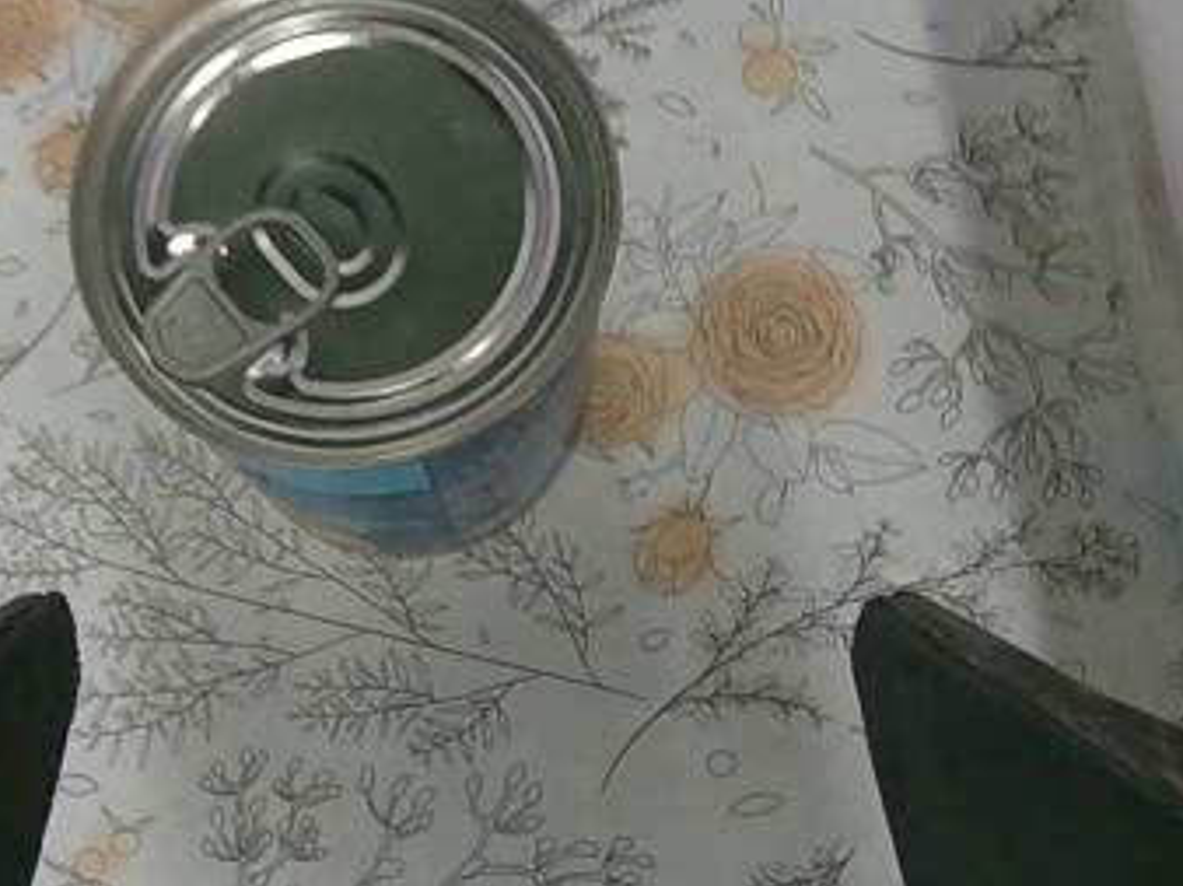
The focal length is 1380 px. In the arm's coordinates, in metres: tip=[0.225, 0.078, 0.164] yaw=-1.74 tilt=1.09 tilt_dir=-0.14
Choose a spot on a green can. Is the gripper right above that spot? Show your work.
Green can: at (348, 169)
Where the gripper would land: (518, 691)
Error right in the image ≈ -0.023 m
Error up in the image ≈ 0.076 m
Image right, in the arm's axes = (cos(yaw), sin(yaw)) = (cos(-1.74), sin(-1.74)) = (-0.168, -0.986)
Image up, in the arm's axes = (-sin(yaw), cos(yaw)) = (0.986, -0.168)
Move = error right × image right + error up × image up = -0.023 × (-0.168, -0.986) + 0.076 × (0.986, -0.168) = (0.079, 0.010) m
New position = tip + move = (0.225, 0.078) + (0.079, 0.010) = (0.304, 0.088) m
Length of the move = √(0.079² + 0.010²) = 0.080 m
Lined up (within 0.02 m)? 0.080 ≥ 0.02, so no
